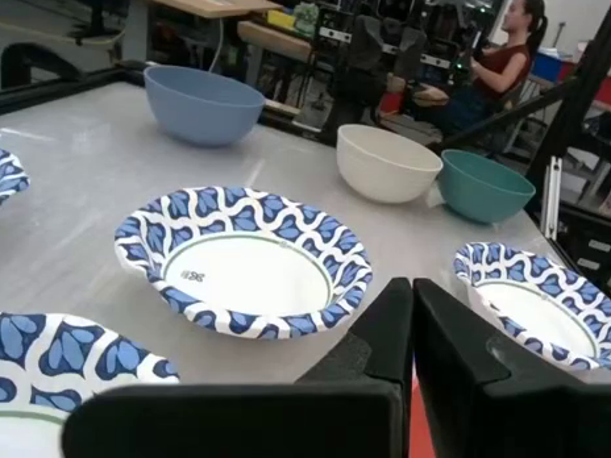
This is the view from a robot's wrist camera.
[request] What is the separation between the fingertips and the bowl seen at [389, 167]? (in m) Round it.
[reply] About 0.44 m
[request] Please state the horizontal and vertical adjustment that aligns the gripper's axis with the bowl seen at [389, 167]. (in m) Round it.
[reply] Right by 0.01 m and down by 0.06 m
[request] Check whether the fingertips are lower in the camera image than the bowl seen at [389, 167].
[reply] Yes
